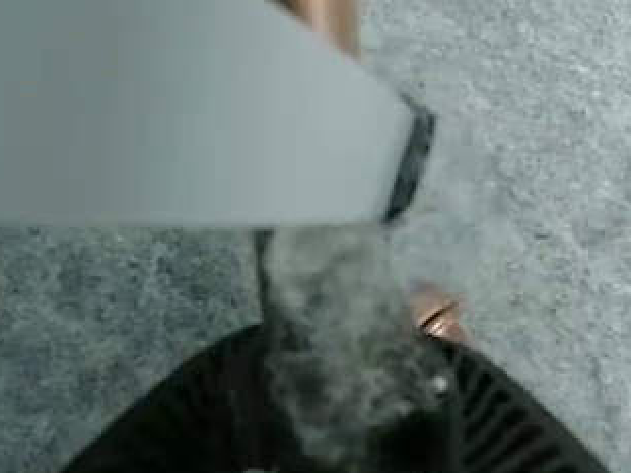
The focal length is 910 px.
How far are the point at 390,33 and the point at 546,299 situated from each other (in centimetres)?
9.1

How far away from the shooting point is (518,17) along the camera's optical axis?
0.284 metres

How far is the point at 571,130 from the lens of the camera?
263mm

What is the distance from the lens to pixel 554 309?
22.6 centimetres

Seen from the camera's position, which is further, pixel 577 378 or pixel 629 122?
pixel 629 122

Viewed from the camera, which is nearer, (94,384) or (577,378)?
(94,384)

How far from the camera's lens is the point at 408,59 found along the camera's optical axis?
260 millimetres

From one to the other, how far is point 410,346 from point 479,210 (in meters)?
0.126

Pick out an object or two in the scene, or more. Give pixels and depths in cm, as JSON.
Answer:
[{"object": "dark sleeve", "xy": [339, 402], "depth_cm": 11.2}]

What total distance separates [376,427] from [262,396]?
0.57 inches

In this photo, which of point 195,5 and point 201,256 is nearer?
point 195,5

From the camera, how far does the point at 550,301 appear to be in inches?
8.96

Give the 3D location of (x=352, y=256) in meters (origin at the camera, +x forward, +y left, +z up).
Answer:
(0.113, -0.005, -0.003)

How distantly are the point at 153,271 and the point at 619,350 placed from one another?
0.115 metres

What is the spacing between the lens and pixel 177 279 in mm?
203

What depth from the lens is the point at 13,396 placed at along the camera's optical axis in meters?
0.181

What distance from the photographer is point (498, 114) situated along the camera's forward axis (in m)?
0.258

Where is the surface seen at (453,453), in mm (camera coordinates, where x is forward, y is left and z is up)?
(107, -16, -25)
